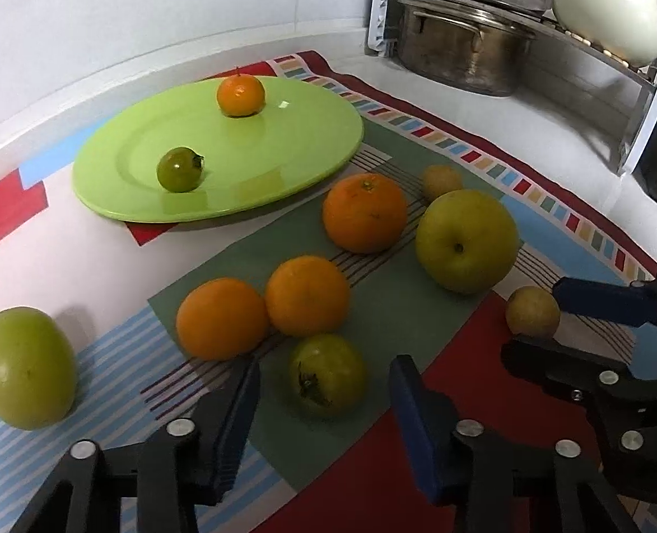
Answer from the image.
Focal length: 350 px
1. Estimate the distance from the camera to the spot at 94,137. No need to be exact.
22 centimetres
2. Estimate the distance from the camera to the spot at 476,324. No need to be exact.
15 centimetres
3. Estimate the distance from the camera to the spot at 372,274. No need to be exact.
17 centimetres
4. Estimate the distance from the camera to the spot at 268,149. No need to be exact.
23 centimetres
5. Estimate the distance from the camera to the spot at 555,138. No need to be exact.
33 centimetres
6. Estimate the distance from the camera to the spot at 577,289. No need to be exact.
14 centimetres
